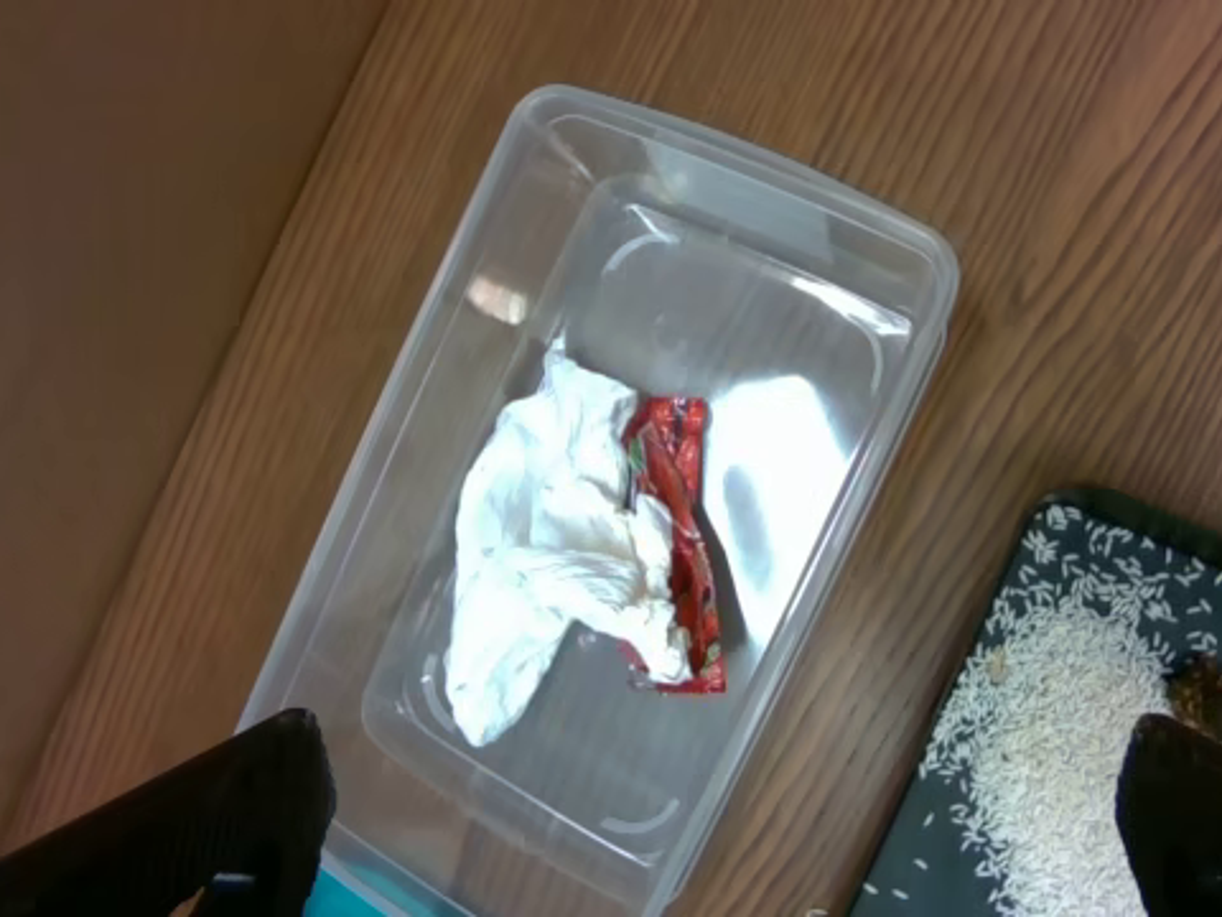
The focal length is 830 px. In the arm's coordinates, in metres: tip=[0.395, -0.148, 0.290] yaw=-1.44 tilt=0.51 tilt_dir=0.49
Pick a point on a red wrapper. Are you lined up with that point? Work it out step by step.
Red wrapper: at (663, 436)
Spot straight below the gripper: (847, 559)
Error right in the picture ≈ -0.084 m
Error up in the picture ≈ 0.057 m
Picture right, in the arm's axes = (cos(yaw), sin(yaw)) = (cos(-1.44), sin(-1.44)) = (0.130, -0.991)
Picture up, in the arm's axes = (-sin(yaw), cos(yaw)) = (0.991, 0.130)
Move = error right × picture right + error up × picture up = -0.084 × (0.130, -0.991) + 0.057 × (0.991, 0.130) = (0.046, 0.091) m
Target = tip + move = (0.395, -0.148) + (0.046, 0.091) = (0.441, -0.057) m
Distance to move = √(0.046² + 0.091²) = 0.102 m
Lined up (within 0.02 m)? 0.102 ≥ 0.02, so no
